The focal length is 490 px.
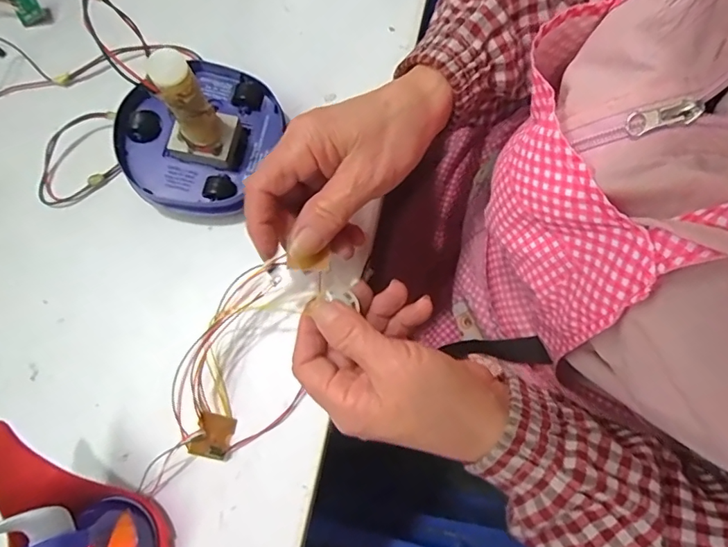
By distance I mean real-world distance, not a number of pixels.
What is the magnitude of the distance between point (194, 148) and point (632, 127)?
9.95 inches

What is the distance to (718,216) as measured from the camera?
170mm

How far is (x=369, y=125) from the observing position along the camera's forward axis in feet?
0.841

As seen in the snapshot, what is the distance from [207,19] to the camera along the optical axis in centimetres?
38.6

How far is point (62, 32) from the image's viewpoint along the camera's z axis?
0.386 m

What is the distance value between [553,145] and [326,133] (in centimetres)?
11.4

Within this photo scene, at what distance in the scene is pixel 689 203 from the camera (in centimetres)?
18.6

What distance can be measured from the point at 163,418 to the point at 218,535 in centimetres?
8.0

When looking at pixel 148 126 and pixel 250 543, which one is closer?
pixel 250 543

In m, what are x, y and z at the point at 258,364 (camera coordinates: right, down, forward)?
(-0.069, 0.059, 0.316)

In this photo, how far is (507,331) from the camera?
390mm

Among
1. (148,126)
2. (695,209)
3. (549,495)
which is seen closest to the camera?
(695,209)

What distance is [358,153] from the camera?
25.7cm

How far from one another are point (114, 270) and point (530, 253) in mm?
276

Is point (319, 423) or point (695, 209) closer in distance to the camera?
point (695, 209)

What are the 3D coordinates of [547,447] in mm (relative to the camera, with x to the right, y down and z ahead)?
(89, 84, 236)

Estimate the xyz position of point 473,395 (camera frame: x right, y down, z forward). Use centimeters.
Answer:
(5.5, 6.2, 24.7)

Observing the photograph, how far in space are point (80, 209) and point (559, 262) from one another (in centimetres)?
32.0

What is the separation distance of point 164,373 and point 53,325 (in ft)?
0.260

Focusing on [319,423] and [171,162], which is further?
[171,162]

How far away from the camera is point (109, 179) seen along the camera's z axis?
34.9 centimetres

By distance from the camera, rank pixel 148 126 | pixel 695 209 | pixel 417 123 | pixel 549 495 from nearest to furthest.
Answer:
pixel 695 209 < pixel 549 495 < pixel 417 123 < pixel 148 126

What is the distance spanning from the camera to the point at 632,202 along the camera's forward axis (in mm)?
203
